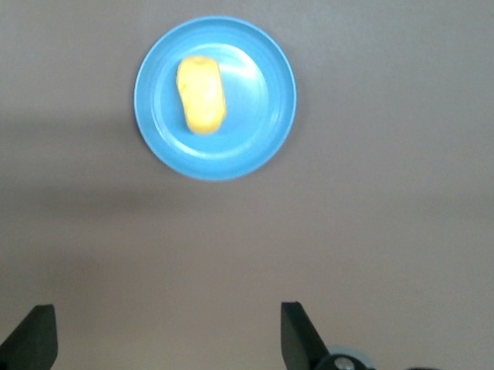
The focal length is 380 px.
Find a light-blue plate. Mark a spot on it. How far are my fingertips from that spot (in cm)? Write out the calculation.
Where the fingertips would meet: at (168, 310), depth ≈ 16.4 cm
Light-blue plate: at (256, 73), depth ≈ 47.0 cm
Ahead = object depth − fingertip depth = 47.0 − 16.4 = 30.6 cm
Right of the fingertips ≈ 8.8 cm
Down from the fingertips ≈ -18.0 cm
Distance = √(ahead² + right² + down²) = √(30.6² + 8.8² + (-18.0)²) = 36.6 cm
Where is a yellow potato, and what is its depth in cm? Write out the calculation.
Position in the image: (199, 83)
Opposite edges: (194, 56), (208, 133)
Size in pixels = √((208 − 194)² + (133 − 56)²) = 78 px
Actual size ≈ 8.9 cm
Depth = focal length × actual size ÷ size in pixels = 380 × 8.9 ÷ 78 = 43.4 cm
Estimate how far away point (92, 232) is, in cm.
52.9
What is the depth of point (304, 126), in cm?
48.9
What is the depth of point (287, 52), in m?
0.47
